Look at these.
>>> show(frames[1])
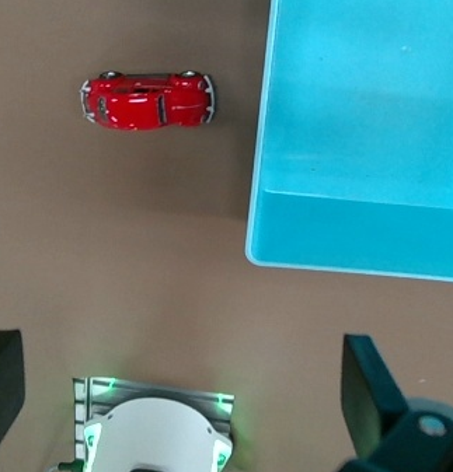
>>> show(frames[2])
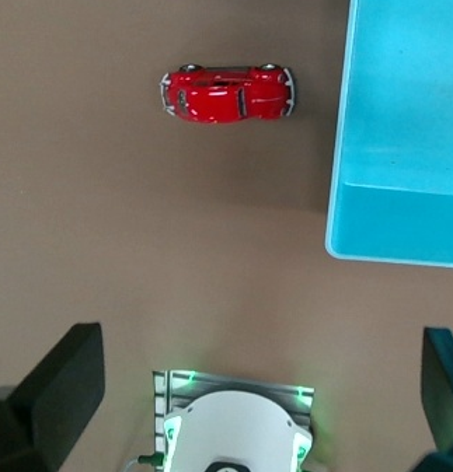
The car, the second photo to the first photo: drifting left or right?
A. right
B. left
B. left
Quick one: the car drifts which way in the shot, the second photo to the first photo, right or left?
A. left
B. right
A. left
